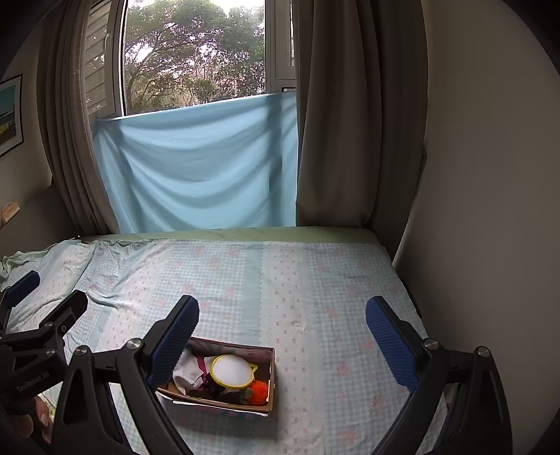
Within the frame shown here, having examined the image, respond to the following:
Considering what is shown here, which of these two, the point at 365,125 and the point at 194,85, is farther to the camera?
the point at 194,85

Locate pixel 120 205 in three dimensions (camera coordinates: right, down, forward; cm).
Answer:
(-108.3, -22.8, 114.5)

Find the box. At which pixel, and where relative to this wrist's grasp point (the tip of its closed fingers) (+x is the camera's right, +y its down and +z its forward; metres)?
(223, 402), offset (-0.137, 0.354, 0.265)

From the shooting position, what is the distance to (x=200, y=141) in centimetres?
97.2

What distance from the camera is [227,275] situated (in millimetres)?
797

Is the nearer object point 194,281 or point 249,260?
point 194,281

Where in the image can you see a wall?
(489, 175)

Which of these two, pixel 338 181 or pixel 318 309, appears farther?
pixel 338 181

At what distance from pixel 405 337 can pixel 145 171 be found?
1360mm

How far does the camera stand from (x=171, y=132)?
3.032ft

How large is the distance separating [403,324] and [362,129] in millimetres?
822

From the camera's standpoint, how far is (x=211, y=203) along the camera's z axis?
1190mm

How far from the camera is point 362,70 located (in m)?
0.560

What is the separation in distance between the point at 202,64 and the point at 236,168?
2.003 feet

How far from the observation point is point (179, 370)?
0.444 m

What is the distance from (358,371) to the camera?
0.488m

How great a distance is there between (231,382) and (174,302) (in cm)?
39.9

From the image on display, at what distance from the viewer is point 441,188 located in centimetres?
65.8

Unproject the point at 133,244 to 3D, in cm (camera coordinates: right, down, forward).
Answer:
(-77.1, 2.5, 93.6)
